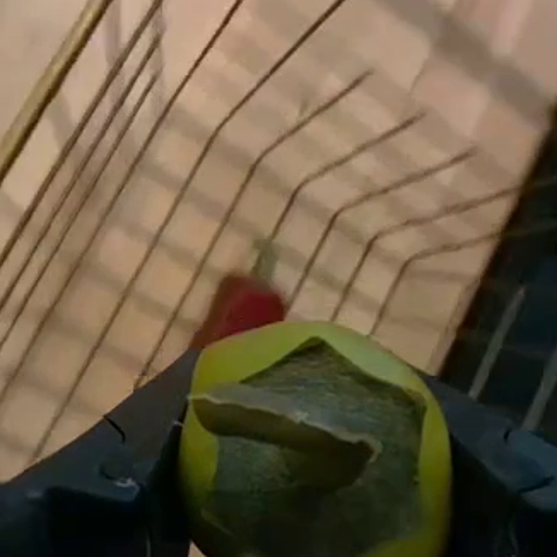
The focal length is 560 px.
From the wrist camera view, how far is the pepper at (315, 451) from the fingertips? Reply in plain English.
The distance separating the pepper at (315, 451) from the fingertips is 4 centimetres.
